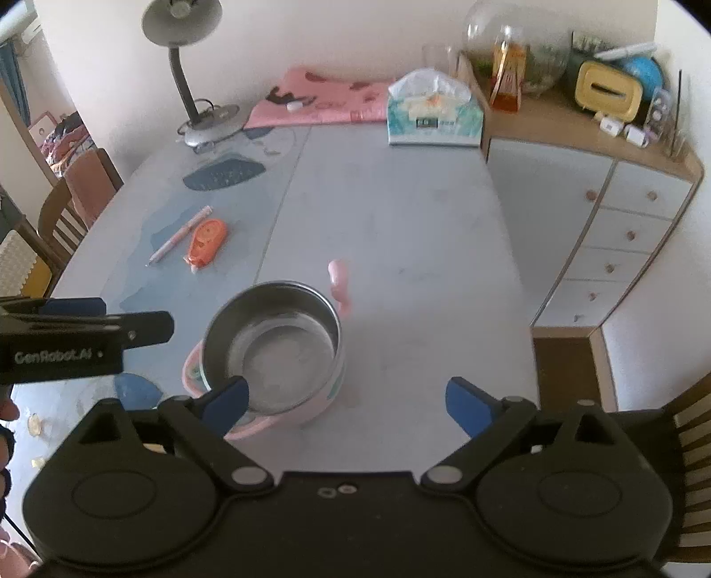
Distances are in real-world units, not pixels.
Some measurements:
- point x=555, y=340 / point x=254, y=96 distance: 131 centimeters
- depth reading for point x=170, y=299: 40 centimeters
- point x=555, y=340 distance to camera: 106 centimeters
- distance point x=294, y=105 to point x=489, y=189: 49 centimeters
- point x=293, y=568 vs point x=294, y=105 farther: point x=294, y=105
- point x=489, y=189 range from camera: 44 centimeters
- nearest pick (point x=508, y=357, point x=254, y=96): point x=508, y=357
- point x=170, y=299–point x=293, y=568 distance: 44 centimeters
